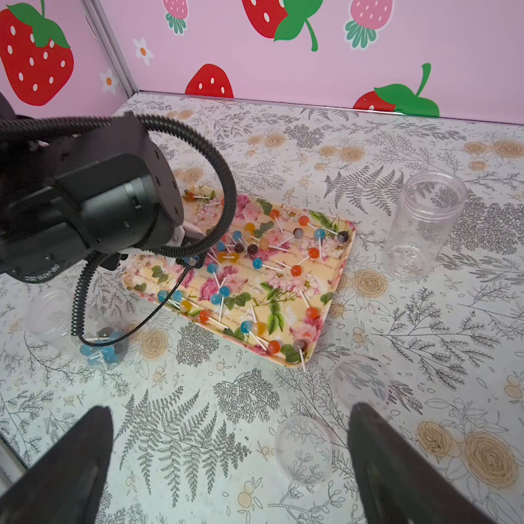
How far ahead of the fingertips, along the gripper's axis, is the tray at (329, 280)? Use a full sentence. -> Along the tool axis, the tray at (329, 280) sits beyond the tool tip by 26.8 centimetres.
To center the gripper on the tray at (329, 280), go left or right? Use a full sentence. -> To bring the tool in line with the tray at (329, 280), nudge it right.
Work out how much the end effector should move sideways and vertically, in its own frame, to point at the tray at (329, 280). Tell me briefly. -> Move 12.9 centimetres to the right and 10.9 centimetres down.
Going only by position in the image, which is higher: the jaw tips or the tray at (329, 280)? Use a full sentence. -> In the image, the tray at (329, 280) appears higher than the jaw tips.
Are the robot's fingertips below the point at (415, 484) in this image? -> No.
